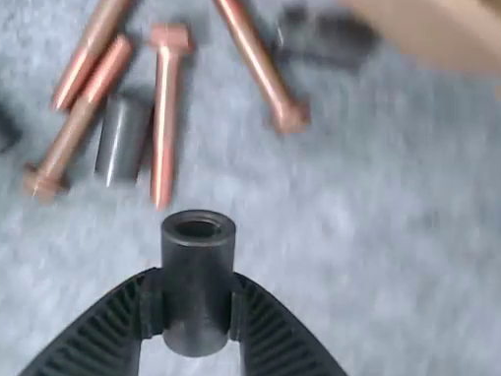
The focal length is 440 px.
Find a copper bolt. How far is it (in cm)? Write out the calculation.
Location: (44, 182)
Opposite edges: (34, 195), (130, 58)
Size in pixels = √((130 - 34)² + (195 - 58)²) = 167 px
Physical size ≈ 6.7 cm
Depth = focal length · physical size / size in pixels = 440 · 6.7 / 167 = 17.7 cm
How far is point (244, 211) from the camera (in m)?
0.201
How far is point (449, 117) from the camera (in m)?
0.187
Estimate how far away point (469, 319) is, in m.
0.223
